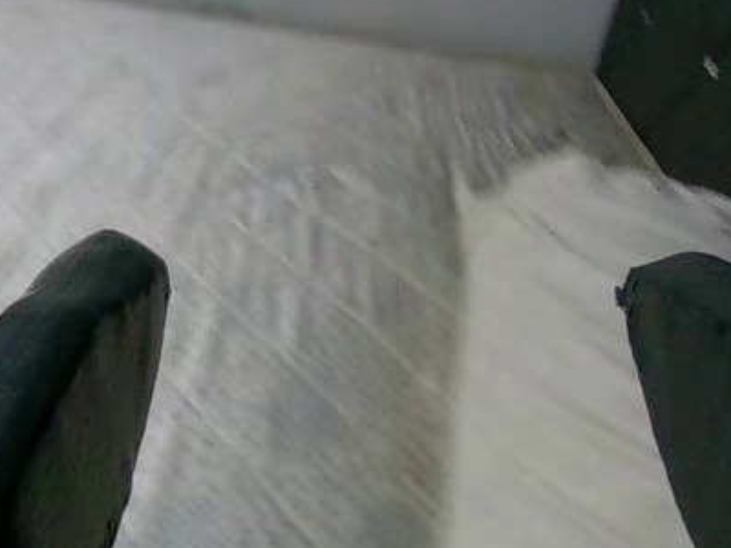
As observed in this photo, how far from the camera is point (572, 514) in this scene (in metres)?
0.421

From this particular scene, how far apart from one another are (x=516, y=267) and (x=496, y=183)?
16.29 inches

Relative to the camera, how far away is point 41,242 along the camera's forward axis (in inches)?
29.38

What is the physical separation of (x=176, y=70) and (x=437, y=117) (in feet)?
1.394

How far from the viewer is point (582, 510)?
420 millimetres

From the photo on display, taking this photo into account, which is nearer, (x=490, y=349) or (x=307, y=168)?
(x=490, y=349)

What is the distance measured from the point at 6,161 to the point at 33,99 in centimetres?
18.5

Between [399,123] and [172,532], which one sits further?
[399,123]

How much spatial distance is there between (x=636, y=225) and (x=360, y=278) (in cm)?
28.2

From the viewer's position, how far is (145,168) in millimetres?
900

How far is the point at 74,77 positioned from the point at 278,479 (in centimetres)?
77.9

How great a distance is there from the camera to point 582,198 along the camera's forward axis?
0.709 m

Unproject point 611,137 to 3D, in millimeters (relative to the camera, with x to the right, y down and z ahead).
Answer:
(396, -220, 1206)

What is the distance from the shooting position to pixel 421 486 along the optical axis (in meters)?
0.584

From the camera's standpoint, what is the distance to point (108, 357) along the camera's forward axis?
7.6 centimetres

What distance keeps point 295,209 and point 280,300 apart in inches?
7.05

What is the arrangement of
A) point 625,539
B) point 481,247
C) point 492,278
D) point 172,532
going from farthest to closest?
1. point 481,247
2. point 492,278
3. point 172,532
4. point 625,539

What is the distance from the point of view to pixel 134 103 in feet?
3.427

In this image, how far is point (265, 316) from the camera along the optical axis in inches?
28.17

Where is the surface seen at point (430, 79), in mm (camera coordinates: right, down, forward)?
(114, -342, 1301)

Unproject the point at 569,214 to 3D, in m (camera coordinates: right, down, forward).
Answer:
(0.184, -0.054, 0.678)

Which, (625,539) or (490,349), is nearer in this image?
(625,539)

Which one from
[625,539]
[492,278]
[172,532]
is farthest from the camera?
[492,278]
